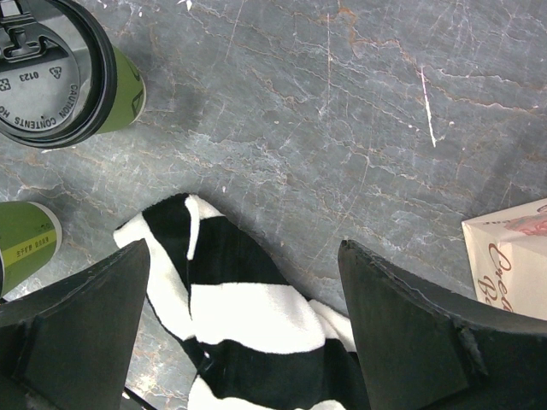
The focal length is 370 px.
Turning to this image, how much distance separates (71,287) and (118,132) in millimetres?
262

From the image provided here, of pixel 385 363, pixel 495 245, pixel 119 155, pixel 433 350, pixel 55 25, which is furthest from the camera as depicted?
pixel 119 155

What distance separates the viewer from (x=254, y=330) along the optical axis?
30.6cm

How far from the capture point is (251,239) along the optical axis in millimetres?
317

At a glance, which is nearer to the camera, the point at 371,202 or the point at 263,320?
the point at 263,320

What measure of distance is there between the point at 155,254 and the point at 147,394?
0.508ft

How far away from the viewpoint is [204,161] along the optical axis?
0.327 meters

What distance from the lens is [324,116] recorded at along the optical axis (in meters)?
0.323

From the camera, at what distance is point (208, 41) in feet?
1.019

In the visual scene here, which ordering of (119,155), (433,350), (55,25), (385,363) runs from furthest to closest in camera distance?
(119,155)
(55,25)
(385,363)
(433,350)

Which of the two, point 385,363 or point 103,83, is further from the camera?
point 103,83

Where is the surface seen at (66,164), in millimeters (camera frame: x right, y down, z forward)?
(-191, -37, 325)

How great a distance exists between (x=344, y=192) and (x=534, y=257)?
0.143m

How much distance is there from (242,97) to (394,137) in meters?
0.136

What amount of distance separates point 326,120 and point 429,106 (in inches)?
3.45

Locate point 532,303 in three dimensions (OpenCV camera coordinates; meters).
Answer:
(0.176, 0.067, 0.263)

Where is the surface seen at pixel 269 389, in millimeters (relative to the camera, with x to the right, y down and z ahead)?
(-4, 159, 316)

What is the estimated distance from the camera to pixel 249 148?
32.6 cm

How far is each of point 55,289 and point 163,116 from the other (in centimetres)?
25.4

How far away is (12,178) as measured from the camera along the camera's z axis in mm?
327

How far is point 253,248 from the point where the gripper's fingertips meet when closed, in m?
0.165

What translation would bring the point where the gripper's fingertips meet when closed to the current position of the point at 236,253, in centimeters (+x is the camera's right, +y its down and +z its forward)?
(-1.9, 2.3, 15.7)

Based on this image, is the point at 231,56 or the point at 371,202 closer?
the point at 231,56

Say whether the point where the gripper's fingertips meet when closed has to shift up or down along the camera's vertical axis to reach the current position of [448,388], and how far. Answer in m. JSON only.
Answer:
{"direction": "down", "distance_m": 0.017}

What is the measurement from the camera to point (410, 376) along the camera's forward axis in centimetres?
8.7

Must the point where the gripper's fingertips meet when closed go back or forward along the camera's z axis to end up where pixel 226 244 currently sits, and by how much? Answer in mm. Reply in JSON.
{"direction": "forward", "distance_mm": 156}

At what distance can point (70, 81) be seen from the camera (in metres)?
0.201
